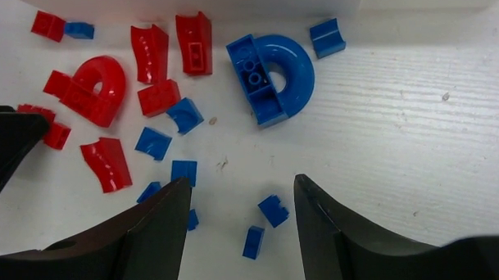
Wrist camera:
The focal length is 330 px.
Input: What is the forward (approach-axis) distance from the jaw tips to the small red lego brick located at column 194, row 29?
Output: 8.9 cm
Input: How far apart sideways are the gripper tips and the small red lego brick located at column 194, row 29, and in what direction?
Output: 2.8 cm to the left
